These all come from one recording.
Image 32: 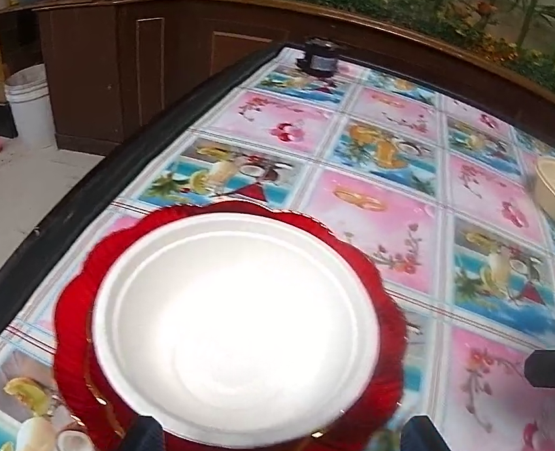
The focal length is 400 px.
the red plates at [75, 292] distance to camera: 21.8 centimeters.
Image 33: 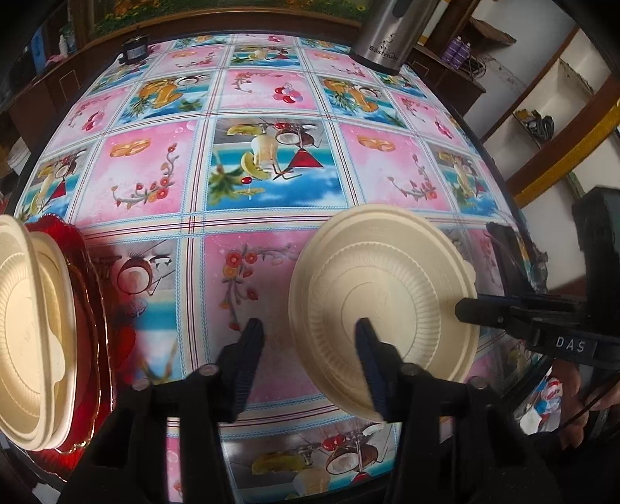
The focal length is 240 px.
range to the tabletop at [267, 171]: 20.9 centimeters.
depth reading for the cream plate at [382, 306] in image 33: 17.5 centimeters.
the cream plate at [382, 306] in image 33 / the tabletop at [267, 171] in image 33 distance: 15.6 centimeters.
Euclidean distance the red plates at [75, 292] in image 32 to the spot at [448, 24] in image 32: 144.2 centimeters.
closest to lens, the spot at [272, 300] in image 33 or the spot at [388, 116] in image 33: The spot at [272, 300] in image 33.
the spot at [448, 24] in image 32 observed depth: 120.7 centimeters.
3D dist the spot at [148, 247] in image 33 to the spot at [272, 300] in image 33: 10.9 centimeters.
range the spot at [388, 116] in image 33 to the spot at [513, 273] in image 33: 29.8 centimeters.
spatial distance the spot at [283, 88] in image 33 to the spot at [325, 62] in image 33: 17.7 centimeters.
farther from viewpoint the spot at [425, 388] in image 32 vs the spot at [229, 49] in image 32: The spot at [229, 49] in image 32.
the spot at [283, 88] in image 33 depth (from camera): 27.0 centimeters.
